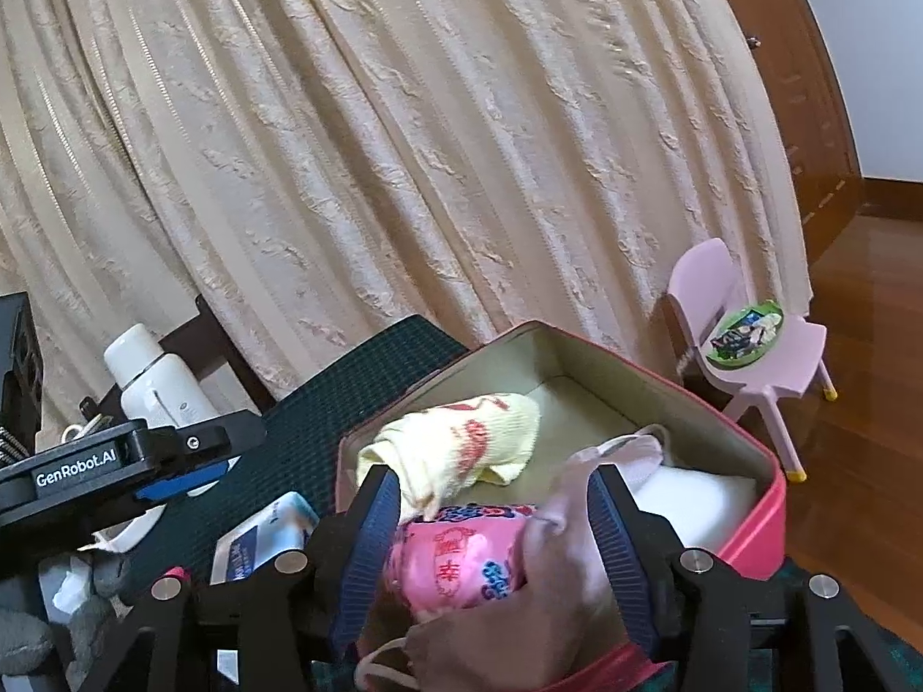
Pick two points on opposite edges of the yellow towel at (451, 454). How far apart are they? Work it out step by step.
Physical size ≈ 4.7 cm
Opposite edges: (430, 409), (466, 487)
Apparent size = √((466 − 430)² + (487 − 409)²) = 86 px
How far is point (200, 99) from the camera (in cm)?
59.8
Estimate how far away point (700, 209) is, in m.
1.003
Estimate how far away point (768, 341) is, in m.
0.903
